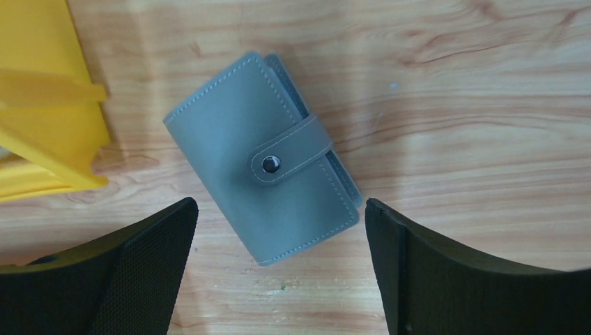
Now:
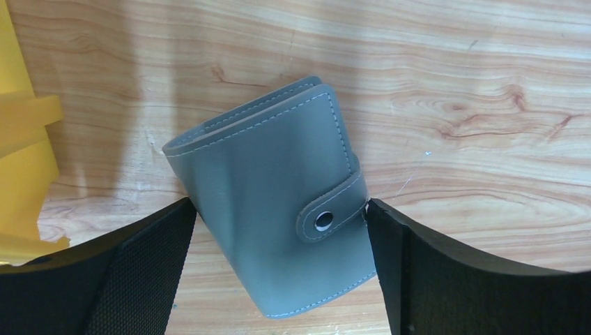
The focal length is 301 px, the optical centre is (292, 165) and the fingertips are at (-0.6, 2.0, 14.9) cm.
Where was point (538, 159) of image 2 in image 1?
[543, 71]
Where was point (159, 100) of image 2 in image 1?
[162, 78]
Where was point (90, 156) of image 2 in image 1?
[128, 127]
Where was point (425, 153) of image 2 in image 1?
[390, 85]
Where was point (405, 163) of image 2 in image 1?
[371, 99]
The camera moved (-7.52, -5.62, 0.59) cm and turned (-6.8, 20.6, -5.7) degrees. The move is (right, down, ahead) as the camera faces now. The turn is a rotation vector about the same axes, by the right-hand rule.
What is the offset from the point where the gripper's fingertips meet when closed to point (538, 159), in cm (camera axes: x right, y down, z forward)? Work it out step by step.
In image 1: (543, 71)
Lens distortion: small
Corrected for the turn = (543, 71) rotated by (6.8, -20.6, 5.7) degrees = (410, 70)
Parallax in x = 410 − 538 = -128 px
Pixels from centre = 410 − 292 = 118 px
Depth = (focal length × move right − pixels from centre × move ahead) ÷ parallax = (301 × (-7.52) − 118 × 0.59) ÷ (-128) = (-2263.52 − 69.62) ÷ (-128) = -2333.14 ÷ (-128) = 18.2 cm
Right of the camera ≈ 15.1 cm
Down from the camera ≈ -0.4 cm
Offset = (right, down, depth) − fingertips = (15.1, -0.4, 18.2) − (-0.6, 2.0, 14.9) = (15.7, -2.4, 3.3) cm
Would the fingertips close on that exact spot? no
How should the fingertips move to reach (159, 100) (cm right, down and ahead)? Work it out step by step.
In image 1: (162, 78)
Lens distortion: small
Corrected for the turn = (162, 78) rotated by (6.8, -20.6, 5.7) degrees = (5, -17)
Parallax in x = 5 − 159 = -154 px
Pixels from centre = 5 − 292 = -287 px
Depth = (focal length × move right − pixels from centre × move ahead) ÷ parallax = (301 × (-7.52) − (-287) × 0.59) ÷ (-154) = (-2263.52 − (-169.33)) ÷ (-154) = -2094.19 ÷ (-154) = 13.6 cm
Right of the camera = (x − centre x) × depth ÷ focal length = (159 − 292) × 13.6 ÷ 301 = -6.0 cm
Down from the camera = (y − centre y) × depth ÷ focal length = (100 − 165) × 13.6 ÷ 301 = -2.9 cm
Offset = (right, down, depth) − fingertips = (-6.0, -2.9, 13.6) − (-0.6, 2.0, 14.9) = (-5.4, -4.9, -1.3) cm
Would the fingertips close on that exact spot? no
